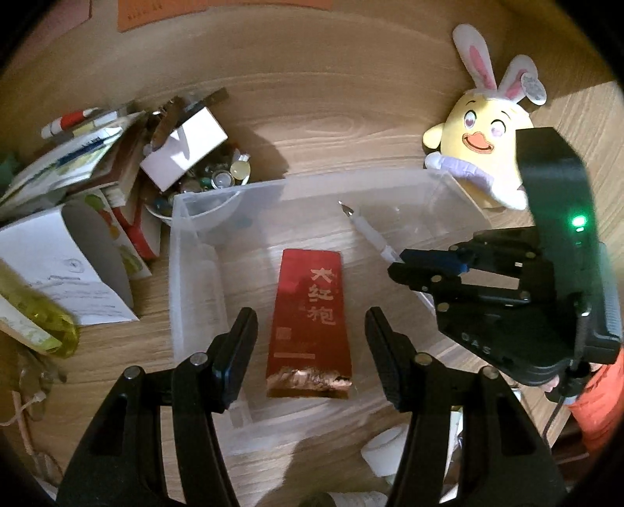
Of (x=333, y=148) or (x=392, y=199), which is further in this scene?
(x=333, y=148)

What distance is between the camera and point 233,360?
0.08 m

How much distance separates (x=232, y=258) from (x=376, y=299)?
0.14 metres

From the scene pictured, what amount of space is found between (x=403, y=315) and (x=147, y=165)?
254mm

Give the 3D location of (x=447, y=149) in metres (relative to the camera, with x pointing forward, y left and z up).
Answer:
(0.286, -0.197, 0.152)

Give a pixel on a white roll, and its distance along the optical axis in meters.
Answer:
(382,449), 0.107 meters

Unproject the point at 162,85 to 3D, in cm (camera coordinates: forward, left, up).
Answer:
(15.3, 14.4, 16.1)

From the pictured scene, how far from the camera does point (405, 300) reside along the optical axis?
0.21 m

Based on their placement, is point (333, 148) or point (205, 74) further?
point (333, 148)

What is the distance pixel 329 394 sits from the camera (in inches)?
5.21

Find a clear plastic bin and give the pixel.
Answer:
[174,254]

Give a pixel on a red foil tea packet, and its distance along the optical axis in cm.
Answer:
(308,312), 17.8 cm

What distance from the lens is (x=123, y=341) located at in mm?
154

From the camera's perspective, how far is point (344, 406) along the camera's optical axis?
15.2 centimetres

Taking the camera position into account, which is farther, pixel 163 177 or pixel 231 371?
pixel 163 177

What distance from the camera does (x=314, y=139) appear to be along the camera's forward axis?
27.9cm

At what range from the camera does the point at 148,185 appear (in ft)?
0.56

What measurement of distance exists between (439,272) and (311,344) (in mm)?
99

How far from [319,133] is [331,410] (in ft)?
0.96

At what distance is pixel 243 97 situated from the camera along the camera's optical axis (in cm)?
20.4
